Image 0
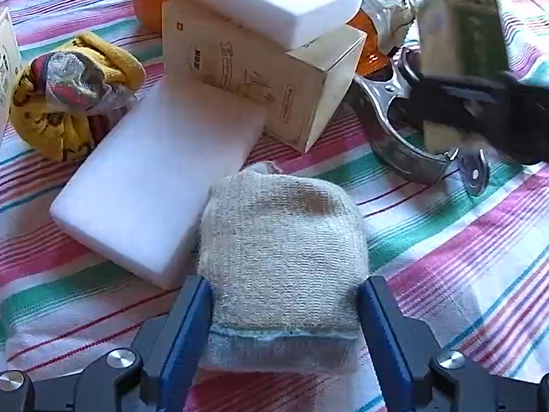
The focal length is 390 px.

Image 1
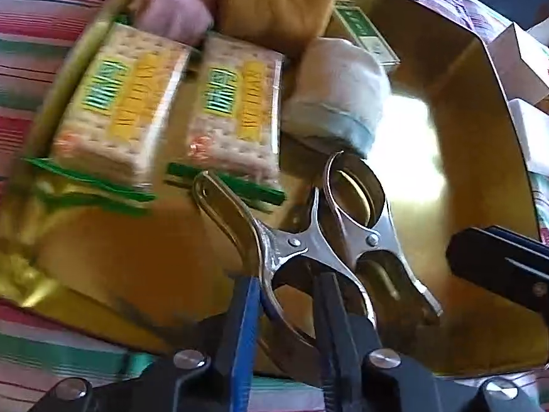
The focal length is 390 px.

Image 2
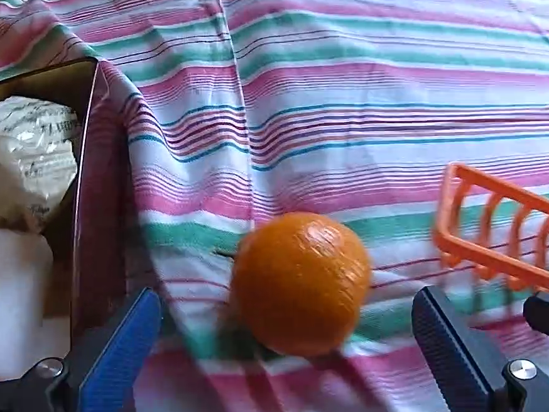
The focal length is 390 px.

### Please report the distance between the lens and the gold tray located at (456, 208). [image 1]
About 25.7 cm.

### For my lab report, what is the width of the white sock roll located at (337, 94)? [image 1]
My estimate is 5.6 cm.

